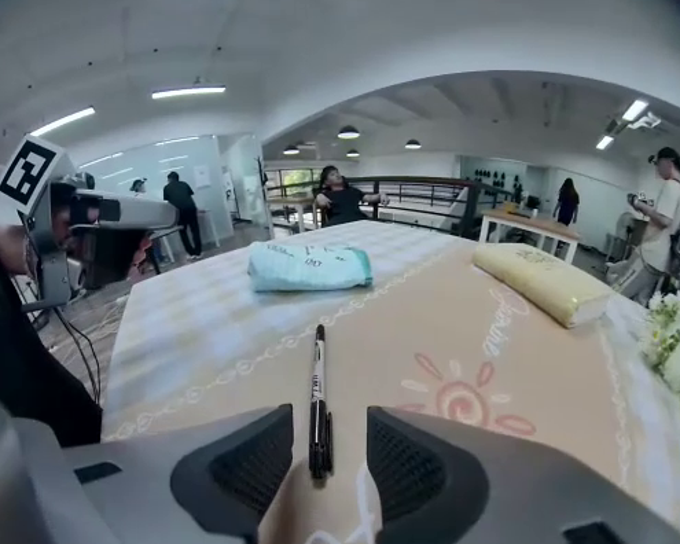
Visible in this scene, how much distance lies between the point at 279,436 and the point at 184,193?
4127mm

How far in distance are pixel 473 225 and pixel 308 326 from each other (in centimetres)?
259.3

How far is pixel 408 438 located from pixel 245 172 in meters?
6.20

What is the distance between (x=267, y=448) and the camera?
6.3 cm

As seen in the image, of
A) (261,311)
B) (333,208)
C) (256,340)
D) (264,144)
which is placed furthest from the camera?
(264,144)

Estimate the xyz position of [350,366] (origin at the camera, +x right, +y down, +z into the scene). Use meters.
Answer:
(0.010, 0.081, 0.167)

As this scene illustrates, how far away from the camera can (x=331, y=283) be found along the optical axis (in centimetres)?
29.0

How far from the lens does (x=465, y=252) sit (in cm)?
45.9

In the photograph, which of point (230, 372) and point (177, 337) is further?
point (177, 337)

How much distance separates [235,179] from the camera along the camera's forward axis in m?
5.13

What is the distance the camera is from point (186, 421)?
4.19 inches

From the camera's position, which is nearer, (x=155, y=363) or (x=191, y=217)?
(x=155, y=363)

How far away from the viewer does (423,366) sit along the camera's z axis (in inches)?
6.45

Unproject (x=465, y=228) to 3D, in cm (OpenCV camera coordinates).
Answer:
(145.0, -53.7, 225.7)

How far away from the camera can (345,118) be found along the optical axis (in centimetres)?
495.4

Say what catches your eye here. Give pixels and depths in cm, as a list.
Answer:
- pouch [308, 267]: 29.5 cm

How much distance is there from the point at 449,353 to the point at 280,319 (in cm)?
18.7

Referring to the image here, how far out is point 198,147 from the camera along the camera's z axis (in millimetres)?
3827
